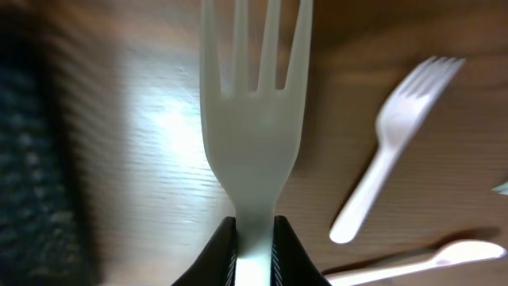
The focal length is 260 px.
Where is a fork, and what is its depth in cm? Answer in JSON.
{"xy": [411, 99], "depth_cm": 15.1}
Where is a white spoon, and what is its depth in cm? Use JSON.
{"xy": [463, 251], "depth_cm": 22.7}
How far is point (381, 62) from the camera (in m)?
0.139
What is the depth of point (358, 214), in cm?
20.2
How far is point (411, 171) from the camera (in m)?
0.183
